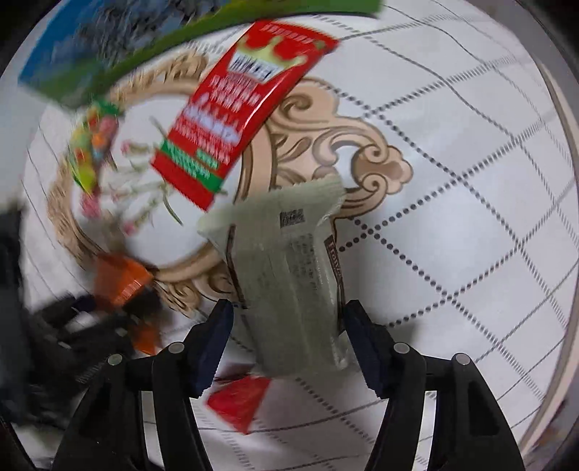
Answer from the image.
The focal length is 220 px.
Q: Am I right that point column 436, row 295 is closer to the camera than point column 198, row 382, or not?
A: No.
Q: Of the two, point column 400, row 224 and point column 290, row 426, which one is farther back?
A: Point column 290, row 426.
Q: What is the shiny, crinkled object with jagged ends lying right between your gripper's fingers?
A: a snack wrapper
Q: If you stretched a string from the pale grey-green bar wrapper at pixel column 290, row 275 straight to point column 308, row 56, how long would it be?
A: 127 mm.
Q: How much extra distance from the camera does point column 322, row 425 have compared with the pale grey-green bar wrapper at pixel column 290, row 275?
A: 39 mm.
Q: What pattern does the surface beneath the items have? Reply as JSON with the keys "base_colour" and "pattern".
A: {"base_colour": "white", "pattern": "dotted crisscross lines and brown scrolls"}
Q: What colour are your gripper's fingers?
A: black
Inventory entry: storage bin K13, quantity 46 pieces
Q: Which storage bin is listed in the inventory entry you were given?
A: K13
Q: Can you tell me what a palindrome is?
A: A palindrome is a word or phrase that reads the same forwards and backwards.
